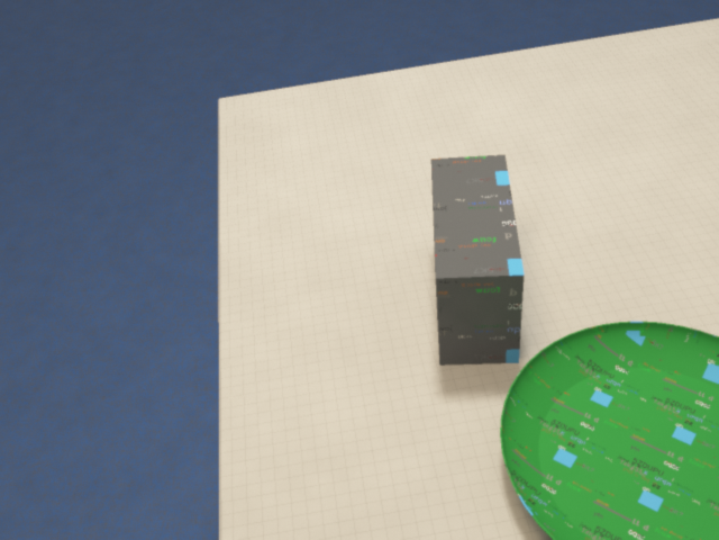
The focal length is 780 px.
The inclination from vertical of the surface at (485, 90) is 90 deg.
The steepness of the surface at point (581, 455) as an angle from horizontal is 0 deg.
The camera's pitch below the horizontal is 43 deg.
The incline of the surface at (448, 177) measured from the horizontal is 0 deg.
